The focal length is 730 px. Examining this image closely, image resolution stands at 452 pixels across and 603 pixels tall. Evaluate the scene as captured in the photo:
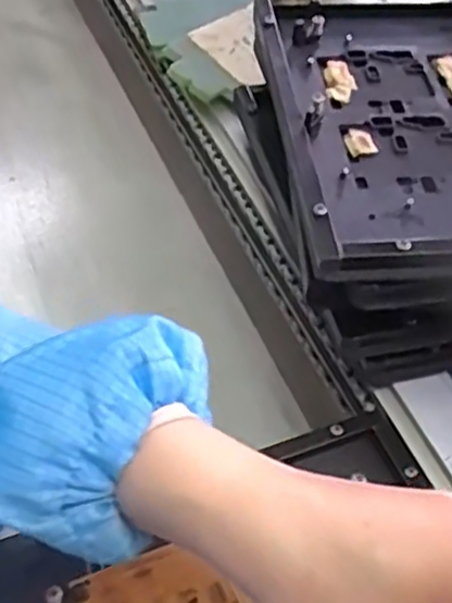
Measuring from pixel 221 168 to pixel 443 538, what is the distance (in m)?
0.37

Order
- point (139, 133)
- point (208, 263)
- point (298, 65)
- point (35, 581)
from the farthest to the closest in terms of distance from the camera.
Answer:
point (139, 133), point (208, 263), point (298, 65), point (35, 581)

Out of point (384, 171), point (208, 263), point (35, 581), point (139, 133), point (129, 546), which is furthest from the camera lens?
point (139, 133)

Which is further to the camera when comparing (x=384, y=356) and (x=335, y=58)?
(x=335, y=58)

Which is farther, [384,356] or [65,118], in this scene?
[65,118]

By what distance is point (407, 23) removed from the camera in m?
0.49

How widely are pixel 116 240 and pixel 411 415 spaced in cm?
34.1

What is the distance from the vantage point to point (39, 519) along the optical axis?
0.803 feet

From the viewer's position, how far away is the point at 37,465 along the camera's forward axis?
23.6 cm

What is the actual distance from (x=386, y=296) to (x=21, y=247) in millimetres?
379

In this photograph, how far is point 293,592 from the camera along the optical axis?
232 mm

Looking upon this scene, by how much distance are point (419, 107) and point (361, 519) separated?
11.06 inches

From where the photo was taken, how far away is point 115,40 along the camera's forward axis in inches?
28.49

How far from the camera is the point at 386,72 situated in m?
0.46

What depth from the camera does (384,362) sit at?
1.356 feet

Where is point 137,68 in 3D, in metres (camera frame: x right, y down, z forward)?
(-0.084, -0.219, 0.682)

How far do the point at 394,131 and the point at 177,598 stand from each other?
27.8 cm

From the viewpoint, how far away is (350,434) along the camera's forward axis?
1.308 feet

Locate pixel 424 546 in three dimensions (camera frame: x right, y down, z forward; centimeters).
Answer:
(6.3, 7.8, 23.4)

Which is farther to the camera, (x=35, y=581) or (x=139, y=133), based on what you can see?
(x=139, y=133)

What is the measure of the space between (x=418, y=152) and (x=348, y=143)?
0.04 m

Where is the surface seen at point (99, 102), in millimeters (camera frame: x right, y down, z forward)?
(-129, -201, 734)

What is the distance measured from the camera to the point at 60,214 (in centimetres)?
66.6
